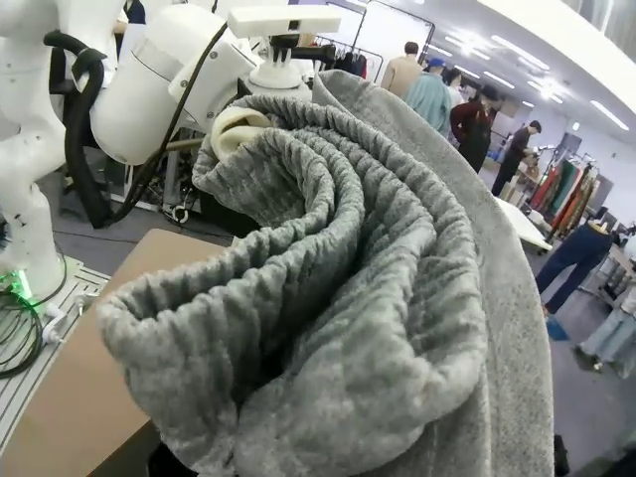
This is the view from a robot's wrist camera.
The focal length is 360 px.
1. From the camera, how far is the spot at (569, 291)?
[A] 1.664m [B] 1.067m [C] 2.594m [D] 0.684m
C
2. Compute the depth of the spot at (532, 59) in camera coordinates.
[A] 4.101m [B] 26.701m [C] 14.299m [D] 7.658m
A
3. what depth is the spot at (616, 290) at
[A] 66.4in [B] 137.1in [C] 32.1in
B
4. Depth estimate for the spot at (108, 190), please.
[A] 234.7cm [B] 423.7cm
A
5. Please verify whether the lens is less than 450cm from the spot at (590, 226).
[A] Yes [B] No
A
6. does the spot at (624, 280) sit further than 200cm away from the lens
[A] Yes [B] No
A
